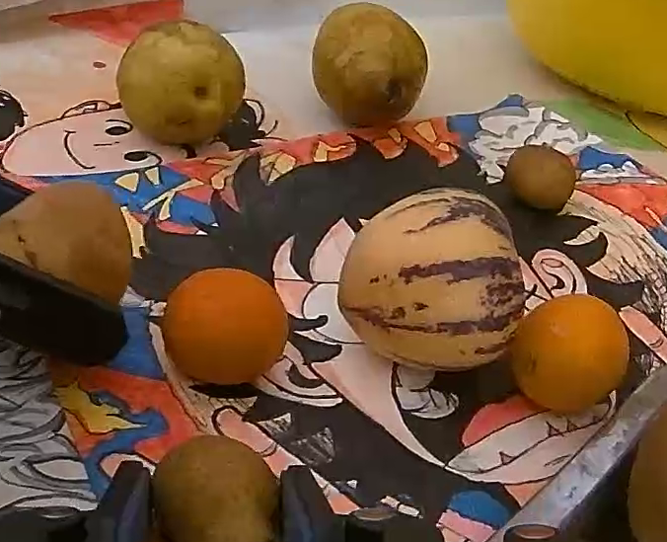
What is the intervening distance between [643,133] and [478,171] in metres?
0.133

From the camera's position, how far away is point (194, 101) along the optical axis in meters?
0.276

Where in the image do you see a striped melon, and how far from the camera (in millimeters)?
(434, 279), 184 millimeters

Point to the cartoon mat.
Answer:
(405,181)

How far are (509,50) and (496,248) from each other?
291 mm

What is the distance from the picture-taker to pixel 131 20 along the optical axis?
389mm

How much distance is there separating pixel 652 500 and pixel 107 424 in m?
0.133

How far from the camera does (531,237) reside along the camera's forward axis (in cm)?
27.6

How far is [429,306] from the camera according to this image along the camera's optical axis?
185 millimetres

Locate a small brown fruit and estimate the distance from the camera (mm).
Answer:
(214, 511), 130 mm

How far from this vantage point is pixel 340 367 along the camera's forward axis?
0.685 ft

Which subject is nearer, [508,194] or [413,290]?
[413,290]

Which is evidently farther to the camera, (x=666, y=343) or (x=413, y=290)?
(x=666, y=343)

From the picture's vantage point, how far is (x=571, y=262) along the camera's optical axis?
266 millimetres

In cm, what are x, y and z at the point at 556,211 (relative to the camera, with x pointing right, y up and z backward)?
(9.2, 2.4, -29.2)

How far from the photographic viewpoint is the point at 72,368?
19.2 cm

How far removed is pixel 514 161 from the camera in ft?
0.962

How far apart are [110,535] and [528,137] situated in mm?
293

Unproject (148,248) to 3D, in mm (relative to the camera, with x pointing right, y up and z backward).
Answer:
(-61, 8, -241)

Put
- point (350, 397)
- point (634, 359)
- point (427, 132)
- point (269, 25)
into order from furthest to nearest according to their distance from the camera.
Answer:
1. point (269, 25)
2. point (427, 132)
3. point (634, 359)
4. point (350, 397)

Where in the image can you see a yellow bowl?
(641, 23)
